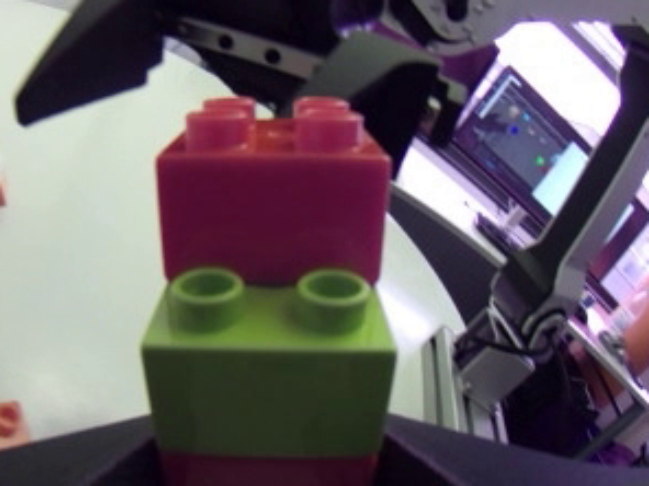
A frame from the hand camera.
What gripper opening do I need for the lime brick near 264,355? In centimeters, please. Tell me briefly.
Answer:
It measures about 3.5 centimetres.
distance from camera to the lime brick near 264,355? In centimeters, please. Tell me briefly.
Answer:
About 6.8 centimetres from the camera.
